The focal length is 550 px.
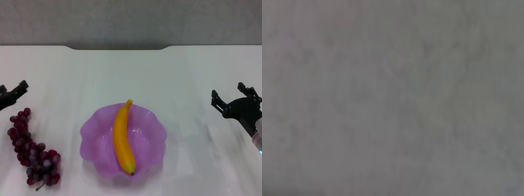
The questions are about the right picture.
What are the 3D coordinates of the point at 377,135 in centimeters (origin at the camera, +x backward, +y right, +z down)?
(-62.9, -1.7, 4.2)

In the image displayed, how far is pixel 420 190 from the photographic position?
62.7cm

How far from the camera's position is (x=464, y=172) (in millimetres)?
604

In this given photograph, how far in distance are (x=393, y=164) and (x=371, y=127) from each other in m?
0.05

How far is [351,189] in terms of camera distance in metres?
0.66

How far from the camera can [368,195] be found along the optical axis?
649mm

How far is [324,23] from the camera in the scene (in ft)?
2.04

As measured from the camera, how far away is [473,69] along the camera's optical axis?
1.891ft

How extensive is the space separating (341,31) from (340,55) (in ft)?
0.09

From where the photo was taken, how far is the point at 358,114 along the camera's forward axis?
63.1 centimetres

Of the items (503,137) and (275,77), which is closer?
(503,137)

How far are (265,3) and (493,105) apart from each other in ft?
0.92

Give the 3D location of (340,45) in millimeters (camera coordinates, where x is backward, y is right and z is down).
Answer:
(-622, -58, -59)

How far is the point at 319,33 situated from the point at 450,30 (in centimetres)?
15.0

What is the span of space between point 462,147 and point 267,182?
0.24 meters

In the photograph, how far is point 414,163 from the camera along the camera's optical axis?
0.62 metres

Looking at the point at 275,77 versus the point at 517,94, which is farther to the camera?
the point at 275,77

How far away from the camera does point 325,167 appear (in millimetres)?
658

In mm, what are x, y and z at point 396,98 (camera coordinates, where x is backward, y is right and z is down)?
(-613, 5, 1)

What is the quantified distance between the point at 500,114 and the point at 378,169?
6.14 inches
